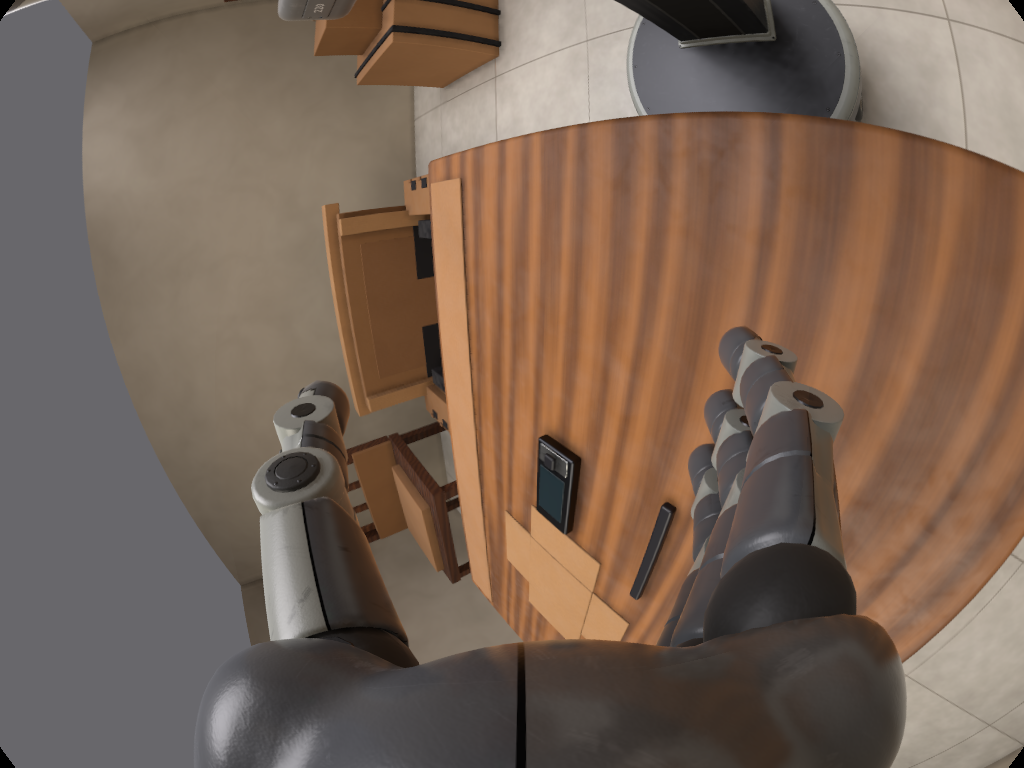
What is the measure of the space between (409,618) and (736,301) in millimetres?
3192

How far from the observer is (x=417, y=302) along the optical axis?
2.127 metres

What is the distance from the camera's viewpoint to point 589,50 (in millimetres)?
1003

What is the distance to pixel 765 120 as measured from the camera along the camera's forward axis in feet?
0.647

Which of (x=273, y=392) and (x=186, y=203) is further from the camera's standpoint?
(x=273, y=392)

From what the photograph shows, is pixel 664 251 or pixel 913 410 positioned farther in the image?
pixel 664 251

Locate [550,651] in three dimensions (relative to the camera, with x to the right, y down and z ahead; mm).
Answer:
(4, 28, 32)

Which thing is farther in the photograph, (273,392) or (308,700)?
(273,392)

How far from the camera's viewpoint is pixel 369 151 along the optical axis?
2134mm

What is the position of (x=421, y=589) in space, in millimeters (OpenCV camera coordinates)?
(-773, 1756, 2845)

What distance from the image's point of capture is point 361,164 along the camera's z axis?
2144 mm

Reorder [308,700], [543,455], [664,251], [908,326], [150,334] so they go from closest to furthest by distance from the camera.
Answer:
[308,700], [908,326], [664,251], [543,455], [150,334]

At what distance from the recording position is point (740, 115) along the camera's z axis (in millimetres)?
213

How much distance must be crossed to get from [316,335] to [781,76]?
2.786m

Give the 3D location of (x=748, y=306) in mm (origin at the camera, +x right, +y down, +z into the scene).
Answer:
(199, -65, 271)

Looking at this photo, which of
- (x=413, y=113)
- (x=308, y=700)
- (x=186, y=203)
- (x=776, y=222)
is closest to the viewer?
(x=308, y=700)

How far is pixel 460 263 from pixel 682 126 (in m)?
0.449

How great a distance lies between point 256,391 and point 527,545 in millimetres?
2423

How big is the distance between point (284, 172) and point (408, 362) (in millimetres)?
1534

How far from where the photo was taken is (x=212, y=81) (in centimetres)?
127.0

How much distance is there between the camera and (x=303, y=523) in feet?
0.254

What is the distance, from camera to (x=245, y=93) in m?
1.452

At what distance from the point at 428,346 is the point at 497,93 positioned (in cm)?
150.6
